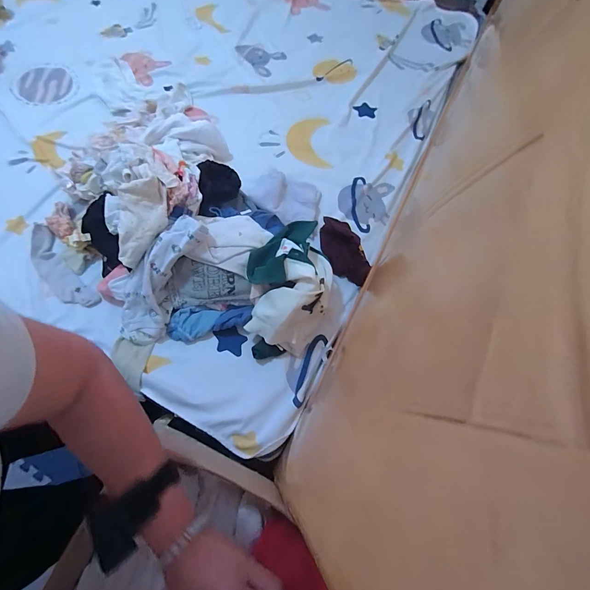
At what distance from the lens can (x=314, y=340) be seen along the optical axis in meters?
0.72

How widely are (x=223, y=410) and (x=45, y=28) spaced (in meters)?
1.59

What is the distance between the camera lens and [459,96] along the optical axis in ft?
3.53

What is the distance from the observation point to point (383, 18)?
1222mm

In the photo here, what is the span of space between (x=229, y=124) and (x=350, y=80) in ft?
1.52

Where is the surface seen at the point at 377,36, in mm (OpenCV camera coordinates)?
(304, -964, 1182)

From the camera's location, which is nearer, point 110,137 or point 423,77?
point 110,137

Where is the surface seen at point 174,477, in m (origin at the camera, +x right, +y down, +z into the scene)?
(-0.129, 0.195, 0.330)

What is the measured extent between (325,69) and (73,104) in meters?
0.88

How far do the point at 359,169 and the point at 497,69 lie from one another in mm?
536

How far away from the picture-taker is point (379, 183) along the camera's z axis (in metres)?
0.92

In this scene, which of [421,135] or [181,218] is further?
[421,135]

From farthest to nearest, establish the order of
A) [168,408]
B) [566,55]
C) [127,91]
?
[127,91] > [566,55] > [168,408]

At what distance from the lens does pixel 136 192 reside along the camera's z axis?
0.63 meters

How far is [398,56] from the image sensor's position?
1136mm

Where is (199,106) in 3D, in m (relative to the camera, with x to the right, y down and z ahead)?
(-0.323, -0.634, 1.037)

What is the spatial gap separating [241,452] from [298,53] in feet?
4.42

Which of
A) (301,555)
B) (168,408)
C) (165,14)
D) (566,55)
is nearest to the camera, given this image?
(301,555)

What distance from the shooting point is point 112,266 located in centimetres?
71.0

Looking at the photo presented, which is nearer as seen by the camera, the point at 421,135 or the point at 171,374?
the point at 171,374

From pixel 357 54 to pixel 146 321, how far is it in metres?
1.18

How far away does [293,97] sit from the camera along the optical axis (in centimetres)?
107.3

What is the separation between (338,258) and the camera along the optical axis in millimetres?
780
